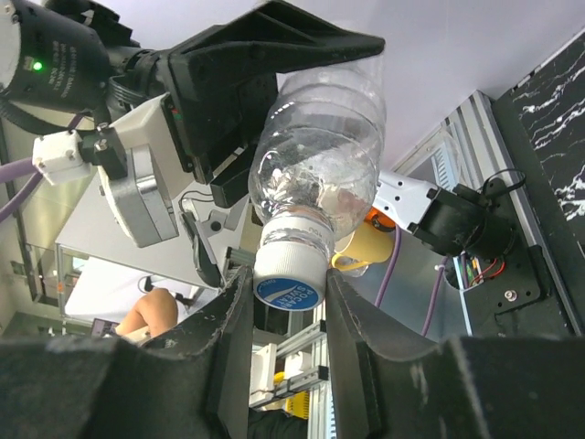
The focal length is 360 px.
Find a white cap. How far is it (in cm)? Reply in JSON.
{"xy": [289, 269], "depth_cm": 13.2}
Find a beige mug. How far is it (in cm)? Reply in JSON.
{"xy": [368, 246], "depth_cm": 70.3}
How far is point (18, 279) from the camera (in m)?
3.909
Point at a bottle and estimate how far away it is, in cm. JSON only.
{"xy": [315, 169], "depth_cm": 16.8}
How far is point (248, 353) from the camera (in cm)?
9.7
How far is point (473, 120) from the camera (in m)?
0.639
